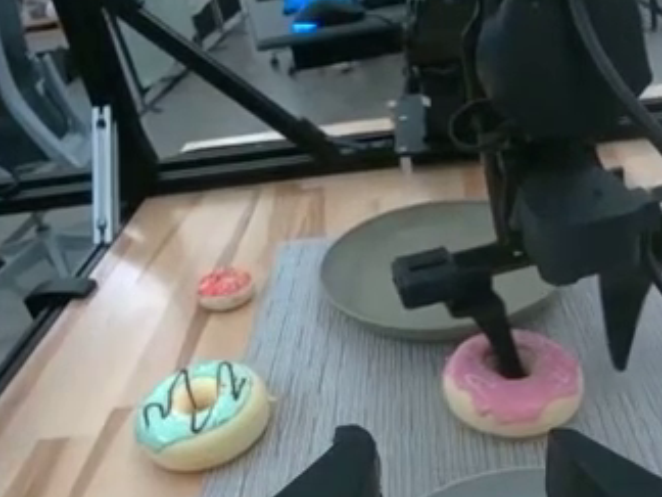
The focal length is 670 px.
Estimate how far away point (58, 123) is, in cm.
207.1
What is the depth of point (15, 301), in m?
2.334
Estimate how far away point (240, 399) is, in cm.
40.1
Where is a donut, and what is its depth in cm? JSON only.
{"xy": [513, 408], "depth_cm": 37.3}
